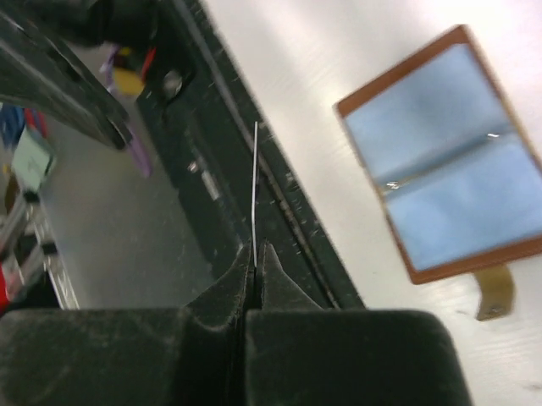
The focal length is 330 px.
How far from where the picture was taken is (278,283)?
0.311ft

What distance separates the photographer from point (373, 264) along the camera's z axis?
278mm

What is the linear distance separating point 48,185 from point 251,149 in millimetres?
509

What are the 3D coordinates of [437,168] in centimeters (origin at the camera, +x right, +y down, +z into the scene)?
(11.5, -2.5, 23.2)

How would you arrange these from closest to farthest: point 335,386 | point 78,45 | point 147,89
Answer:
point 335,386
point 78,45
point 147,89

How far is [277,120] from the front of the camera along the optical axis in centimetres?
31.6

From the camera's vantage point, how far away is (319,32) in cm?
28.1

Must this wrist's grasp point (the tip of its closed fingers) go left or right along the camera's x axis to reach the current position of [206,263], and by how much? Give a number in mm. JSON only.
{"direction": "left", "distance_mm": 74}

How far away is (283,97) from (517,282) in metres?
0.234

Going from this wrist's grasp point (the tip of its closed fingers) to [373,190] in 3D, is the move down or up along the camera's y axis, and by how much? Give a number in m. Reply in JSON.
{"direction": "up", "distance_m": 0.031}

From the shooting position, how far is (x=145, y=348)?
32 mm

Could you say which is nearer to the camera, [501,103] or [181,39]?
[501,103]

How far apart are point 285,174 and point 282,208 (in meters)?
0.034

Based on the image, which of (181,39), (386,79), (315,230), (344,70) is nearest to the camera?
(386,79)

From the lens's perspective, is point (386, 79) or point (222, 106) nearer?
point (386, 79)

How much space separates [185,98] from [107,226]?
0.263m

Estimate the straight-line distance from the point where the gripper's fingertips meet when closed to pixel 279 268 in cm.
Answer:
4.1

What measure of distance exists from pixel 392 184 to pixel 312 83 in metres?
0.114

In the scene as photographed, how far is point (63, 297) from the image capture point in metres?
0.661

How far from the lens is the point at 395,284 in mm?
270

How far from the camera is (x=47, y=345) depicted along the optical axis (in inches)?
1.25

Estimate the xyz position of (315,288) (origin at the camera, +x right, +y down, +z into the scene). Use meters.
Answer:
(0.040, 0.080, 0.318)

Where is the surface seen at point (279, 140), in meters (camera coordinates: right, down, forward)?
(0.006, -0.061, 0.318)

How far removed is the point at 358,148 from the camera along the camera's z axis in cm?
26.4

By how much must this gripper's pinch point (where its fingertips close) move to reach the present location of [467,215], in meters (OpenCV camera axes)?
(0.135, -0.013, 0.070)

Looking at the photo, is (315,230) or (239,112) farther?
(239,112)

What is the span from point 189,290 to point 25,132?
452 mm
